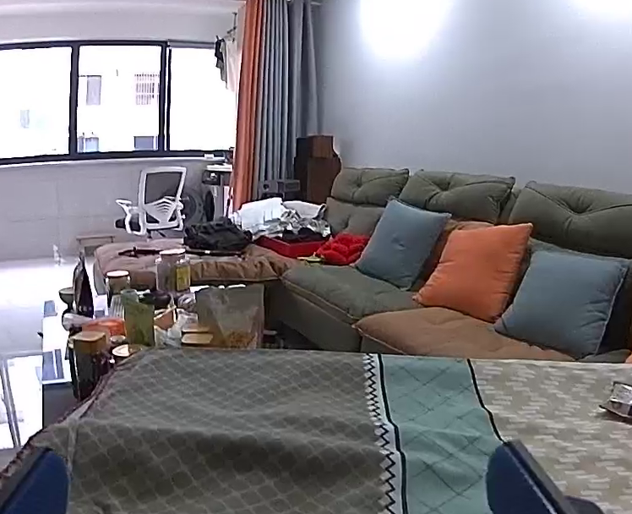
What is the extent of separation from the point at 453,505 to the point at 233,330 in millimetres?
969

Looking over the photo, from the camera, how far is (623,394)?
395mm

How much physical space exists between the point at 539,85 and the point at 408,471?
89.35 inches

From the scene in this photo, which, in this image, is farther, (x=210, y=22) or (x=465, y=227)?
(x=210, y=22)

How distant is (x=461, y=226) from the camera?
2.123 m

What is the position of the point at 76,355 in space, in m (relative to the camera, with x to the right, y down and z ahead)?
(-0.511, 0.205, 1.015)

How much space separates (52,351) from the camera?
52.08 inches

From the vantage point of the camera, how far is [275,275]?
245.9 cm

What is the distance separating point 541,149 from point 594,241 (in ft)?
2.213

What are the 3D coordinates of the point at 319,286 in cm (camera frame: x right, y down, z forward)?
(1.6, 12.1, 218.2)

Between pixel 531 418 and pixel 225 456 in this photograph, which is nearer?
pixel 225 456

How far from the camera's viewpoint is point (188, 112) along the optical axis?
4.959 metres

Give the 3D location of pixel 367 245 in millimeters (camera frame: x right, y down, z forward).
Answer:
(249, -56, 2488)

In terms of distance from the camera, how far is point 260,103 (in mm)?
3776

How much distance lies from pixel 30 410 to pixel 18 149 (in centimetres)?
341.9

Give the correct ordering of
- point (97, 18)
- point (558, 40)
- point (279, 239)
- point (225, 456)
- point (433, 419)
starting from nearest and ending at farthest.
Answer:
1. point (225, 456)
2. point (433, 419)
3. point (558, 40)
4. point (279, 239)
5. point (97, 18)

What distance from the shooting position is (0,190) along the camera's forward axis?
161.45 inches

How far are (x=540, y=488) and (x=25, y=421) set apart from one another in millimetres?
1993

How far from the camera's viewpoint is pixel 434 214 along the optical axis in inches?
88.50

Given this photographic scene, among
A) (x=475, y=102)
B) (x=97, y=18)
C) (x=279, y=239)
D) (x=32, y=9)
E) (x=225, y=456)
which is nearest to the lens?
(x=225, y=456)

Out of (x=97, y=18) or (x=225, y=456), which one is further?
(x=97, y=18)

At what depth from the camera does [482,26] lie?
242.9 centimetres

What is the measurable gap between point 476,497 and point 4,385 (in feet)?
7.257
